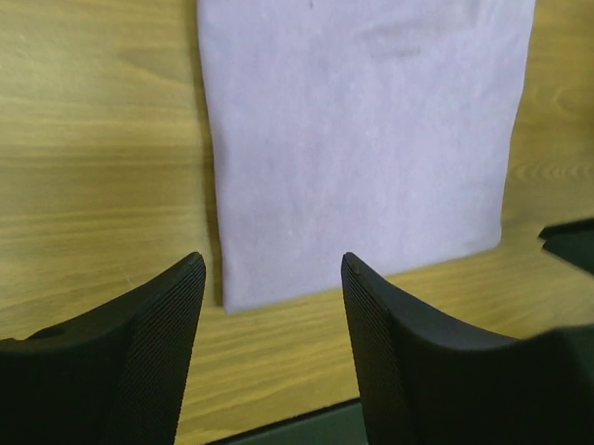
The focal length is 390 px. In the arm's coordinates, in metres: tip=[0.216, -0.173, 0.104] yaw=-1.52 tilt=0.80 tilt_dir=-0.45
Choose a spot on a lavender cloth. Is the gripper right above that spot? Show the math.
Lavender cloth: at (364, 92)
Spot straight below the gripper: (207, 219)
Offset right in the image: about 0.111 m
Offset up in the image: about 0.078 m
Image right, in the arm's axes = (cos(yaw), sin(yaw)) = (cos(-1.52), sin(-1.52)) = (0.051, -0.999)
Image up, in the arm's axes = (-sin(yaw), cos(yaw)) = (0.999, 0.051)
Move = offset right * image right + offset up * image up = 0.111 * (0.051, -0.999) + 0.078 * (0.999, 0.051) = (0.084, -0.107) m
New position = tip + move = (0.216, -0.173) + (0.084, -0.107) = (0.300, -0.280) m
Length of the move = sqrt(0.084^2 + (-0.107)^2) = 0.136 m
Lined up (within 0.02 m)? 0.136 >= 0.02, so no
